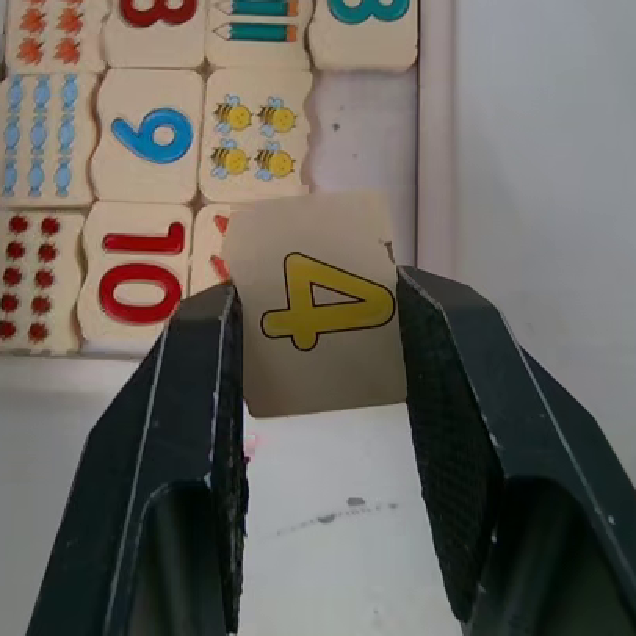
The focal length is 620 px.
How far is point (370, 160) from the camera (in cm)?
15.9
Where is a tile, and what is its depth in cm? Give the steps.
Position in the image: (30, 274)
Edges: (26, 351), (29, 212)
Size in pixels = sqrt((29 - 26)**2 + (351 - 212)**2) = 139 px
Actual size ~ 3.6 cm
Depth = focal length * actual size / size in pixels = 620 * 3.6 / 139 = 16.1 cm
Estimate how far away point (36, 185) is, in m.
0.161
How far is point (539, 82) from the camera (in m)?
0.160
